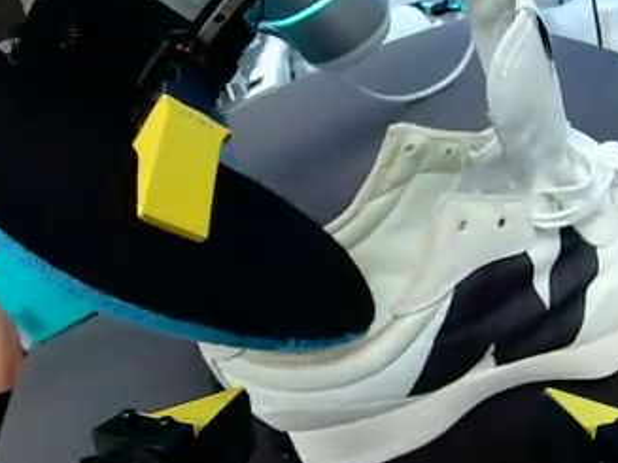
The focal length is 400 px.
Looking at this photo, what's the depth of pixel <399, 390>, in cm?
14.5
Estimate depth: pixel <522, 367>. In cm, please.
14.9
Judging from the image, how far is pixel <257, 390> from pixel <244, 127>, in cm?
68.3
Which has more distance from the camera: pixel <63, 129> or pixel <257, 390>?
pixel <257, 390>
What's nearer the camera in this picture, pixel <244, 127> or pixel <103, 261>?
pixel <103, 261>
